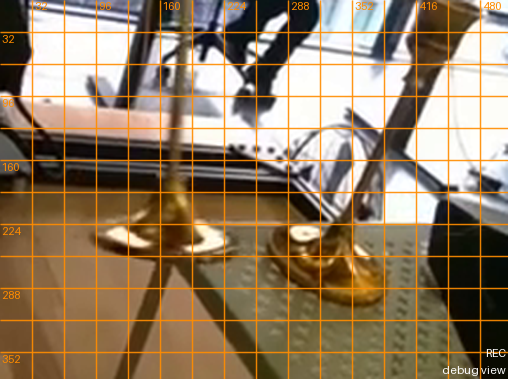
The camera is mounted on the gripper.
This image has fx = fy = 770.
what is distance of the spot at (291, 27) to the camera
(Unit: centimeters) 335.6 centimetres
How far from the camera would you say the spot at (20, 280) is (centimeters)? 58.4 centimetres
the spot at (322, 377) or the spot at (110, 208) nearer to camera the spot at (322, 377)
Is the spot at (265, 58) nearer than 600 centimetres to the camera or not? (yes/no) yes
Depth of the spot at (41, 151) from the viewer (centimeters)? 74.7 centimetres
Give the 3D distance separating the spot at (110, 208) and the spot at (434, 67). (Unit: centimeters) 40.6 centimetres
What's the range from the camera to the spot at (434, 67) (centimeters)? 39.7 centimetres
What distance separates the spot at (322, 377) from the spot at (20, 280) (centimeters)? 30.4 centimetres
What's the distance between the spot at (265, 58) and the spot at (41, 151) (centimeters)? 284.2 centimetres
